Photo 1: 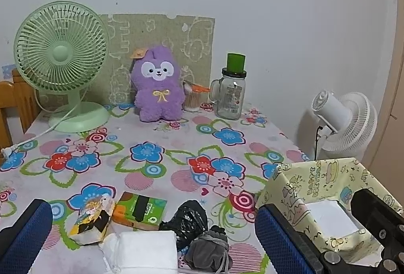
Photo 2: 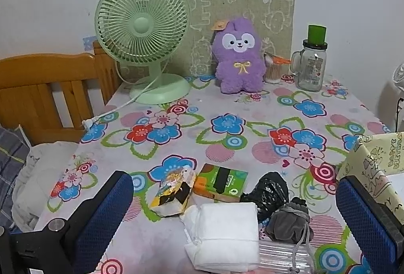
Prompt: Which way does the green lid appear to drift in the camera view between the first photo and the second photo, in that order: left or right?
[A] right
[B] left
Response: A

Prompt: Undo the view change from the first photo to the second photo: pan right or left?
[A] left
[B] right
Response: B

